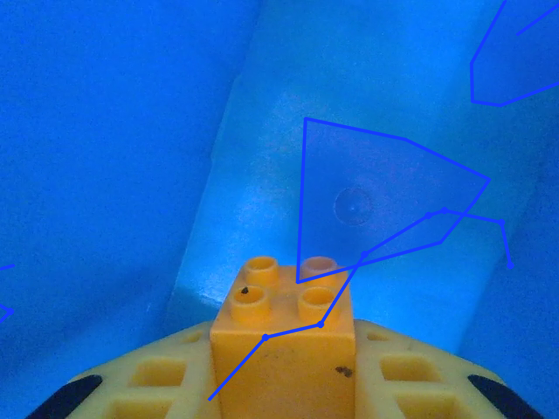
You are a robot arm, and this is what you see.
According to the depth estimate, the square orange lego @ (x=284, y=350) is 2.8 inches from the camera.
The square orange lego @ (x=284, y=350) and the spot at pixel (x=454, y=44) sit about 5.2 inches from each other.
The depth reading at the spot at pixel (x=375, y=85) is 5.5 inches.
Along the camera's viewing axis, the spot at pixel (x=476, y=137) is 5.4 inches out.
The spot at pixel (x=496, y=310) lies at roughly 5.3 inches from the camera.
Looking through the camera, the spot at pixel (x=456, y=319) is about 5.7 inches away.
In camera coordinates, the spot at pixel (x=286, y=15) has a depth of 5.5 inches.
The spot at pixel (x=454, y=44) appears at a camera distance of 5.3 inches.
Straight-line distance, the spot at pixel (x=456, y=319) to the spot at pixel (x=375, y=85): 4.1 inches.
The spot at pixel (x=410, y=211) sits 5.6 inches from the camera.
